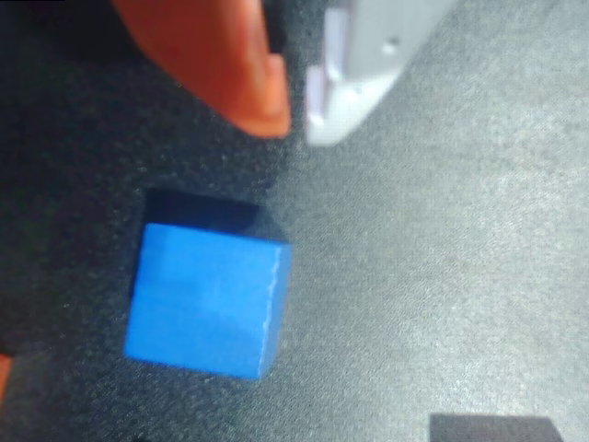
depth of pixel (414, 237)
Roughly 10.9 cm.
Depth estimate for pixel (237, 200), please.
Roughly 11.2 cm.
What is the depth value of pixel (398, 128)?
Roughly 11.2 cm.
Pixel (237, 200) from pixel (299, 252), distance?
Roughly 1.5 cm.
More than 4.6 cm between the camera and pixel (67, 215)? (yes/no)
Yes.
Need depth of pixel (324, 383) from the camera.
Roughly 10.6 cm.
